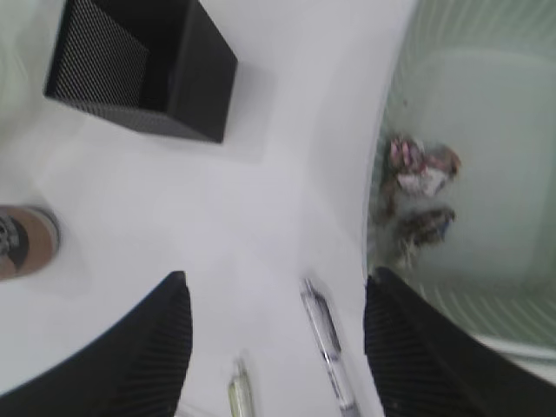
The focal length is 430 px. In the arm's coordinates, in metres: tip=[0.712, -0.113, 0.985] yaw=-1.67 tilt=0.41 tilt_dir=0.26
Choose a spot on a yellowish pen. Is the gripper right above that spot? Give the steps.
Yellowish pen: pixel (239, 395)
Where the gripper would land: (310, 216)
Error right in the picture: about -0.050 m
Error up in the picture: about -0.127 m
Picture right, in the arm's axes = (cos(yaw), sin(yaw)) = (cos(-1.67), sin(-1.67)) = (-0.099, -0.995)
Picture up, in the arm's axes = (-sin(yaw), cos(yaw)) = (0.995, -0.099)
Move = error right * picture right + error up * picture up = -0.050 * (-0.099, -0.995) + (-0.127) * (0.995, -0.099) = (-0.121, 0.062) m
Target = tip + move = (0.712, -0.113) + (-0.121, 0.062) = (0.591, -0.051) m
Length of the move = sqrt((-0.121)^2 + 0.062^2) = 0.136 m
Lined up (within 0.02 m)? 0.136 >= 0.02, so no
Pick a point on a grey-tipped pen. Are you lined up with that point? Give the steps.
Grey-tipped pen: pixel (328, 347)
Where the gripper would land: (310, 216)
Error right in the picture: about 0.013 m
Error up in the picture: about -0.090 m
Picture right, in the arm's axes = (cos(yaw), sin(yaw)) = (cos(-1.67), sin(-1.67)) = (-0.099, -0.995)
Picture up, in the arm's axes = (-sin(yaw), cos(yaw)) = (0.995, -0.099)
Move = error right * picture right + error up * picture up = 0.013 * (-0.099, -0.995) + (-0.090) * (0.995, -0.099) = (-0.091, -0.004) m
Target = tip + move = (0.712, -0.113) + (-0.091, -0.004) = (0.621, -0.117) m
Length of the move = sqrt((-0.091)^2 + (-0.004)^2) = 0.091 m
Lined up (within 0.02 m)? 0.091 >= 0.02, so no
